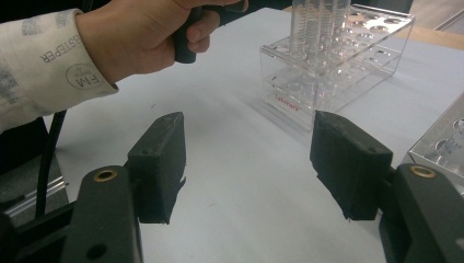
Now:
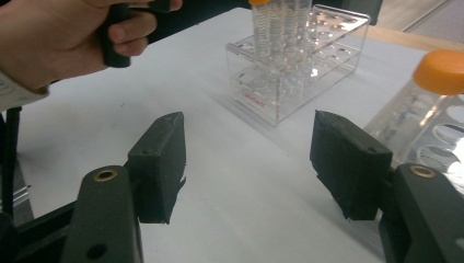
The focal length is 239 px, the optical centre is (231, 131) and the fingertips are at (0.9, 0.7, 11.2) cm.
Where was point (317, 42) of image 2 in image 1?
[357, 44]
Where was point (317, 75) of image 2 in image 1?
[354, 78]
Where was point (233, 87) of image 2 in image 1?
[265, 89]
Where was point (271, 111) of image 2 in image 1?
[305, 115]
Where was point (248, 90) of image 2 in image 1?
[282, 93]
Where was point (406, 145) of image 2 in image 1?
out of view
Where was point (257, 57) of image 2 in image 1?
[293, 60]
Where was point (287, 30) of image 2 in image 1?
[323, 31]
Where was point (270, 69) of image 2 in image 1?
[308, 72]
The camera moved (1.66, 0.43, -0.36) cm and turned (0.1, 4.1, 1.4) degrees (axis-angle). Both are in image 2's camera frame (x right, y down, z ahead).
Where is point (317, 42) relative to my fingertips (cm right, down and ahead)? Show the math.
Same point in image 1: (357, 44)
Lens distortion: small
Without the rotation = (357, 44) rotated by (-0.1, -4.1, -1.4) degrees = (334, 45)
Disparity in x = 334 - 317 = 17 px
Pixels from centre = 334 - 231 = 103 px
Depth = (focal length * move right - pixels from centre * move ahead) / disparity = (239 * 1.66 - 103 * (-0.36)) / 17 = (396.74 - (-37.08)) / 17 = 433.82 / 17 = 25.5 cm
Right of the camera ~ 9.3 cm
Down from the camera ~ -9.6 cm
Offset = (right, down, depth) - fingertips = (9.3, -9.6, 25.5) - (0.9, 0.7, 11.2) = (8.4, -10.3, 14.3) cm
Between the fingers? no
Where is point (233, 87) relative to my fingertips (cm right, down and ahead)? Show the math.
Same point in image 1: (265, 89)
Lens distortion: small
Without the rotation = (265, 89) rotated by (-0.1, -4.1, -1.4) degrees = (247, 89)
Disparity in x = 247 - 233 = 14 px
Pixels from centre = 247 - 231 = 16 px
Depth = (focal length * move right - pixels from centre * move ahead) / disparity = (239 * 1.66 - 16 * (-0.36)) / 14 = (396.74 - (-5.76)) / 14 = 402.5 / 14 = 28.8 cm
Right of the camera = (x - centre x) * depth / focal length = (233 - 231) * 28.8 / 239 = 0.2 cm
Down from the camera = (y - centre y) * depth / focal length = (87 - 131) * 28.8 / 239 = -5.3 cm
Offset = (right, down, depth) - fingertips = (0.2, -5.3, 28.8) - (0.9, 0.7, 11.2) = (-0.7, -6.0, 17.6) cm
Between the fingers? no
